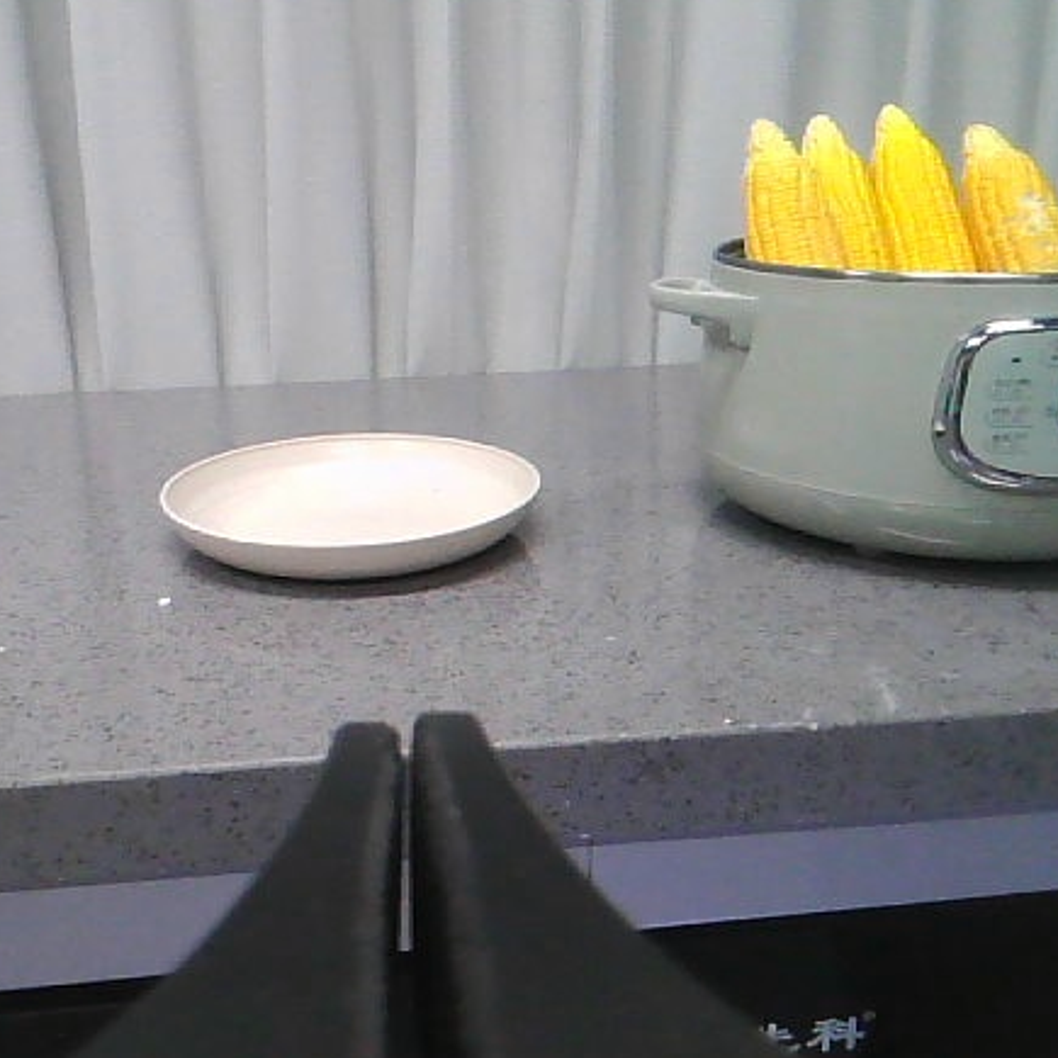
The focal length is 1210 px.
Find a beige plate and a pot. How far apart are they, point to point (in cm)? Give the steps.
Beige plate: pixel (327, 504), depth ~ 66.7 cm
Pot: pixel (901, 412), depth ~ 52.2 cm
Difference in the image plane ~ 25.8 cm
Depth difference = 66.7 - 52.2 = 14.5 cm
Total distance = sqrt(difference in the image plane**2 + depth difference**2) = sqrt(25.8**2 + 14.5**2) = 29.6 cm
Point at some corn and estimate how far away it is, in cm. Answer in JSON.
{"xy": [927, 237], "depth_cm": 65.5}
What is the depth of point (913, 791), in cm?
43.8
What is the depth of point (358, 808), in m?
0.097
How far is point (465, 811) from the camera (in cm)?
9.7
